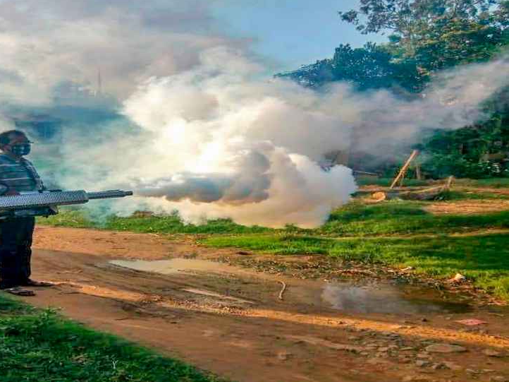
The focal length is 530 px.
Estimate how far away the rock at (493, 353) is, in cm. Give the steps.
Edges: (483, 351), (507, 355)
True size: about 27.6 cm
Apparent size = sqrt((507 - 483)^2 + (355 - 351)^2) = 24 px
Distance from the camera = focal length * true size / apparent size = 530 * 27.6 / 24 = 609.5 cm
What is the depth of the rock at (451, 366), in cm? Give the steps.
Edges: (443, 363), (462, 368)
True size: about 20.5 cm
Apparent size = sqrt((462 - 443)^2 + (368 - 363)^2) = 20 px
Distance from the camera = focal length * true size / apparent size = 530 * 20.5 / 20 = 543.2 cm
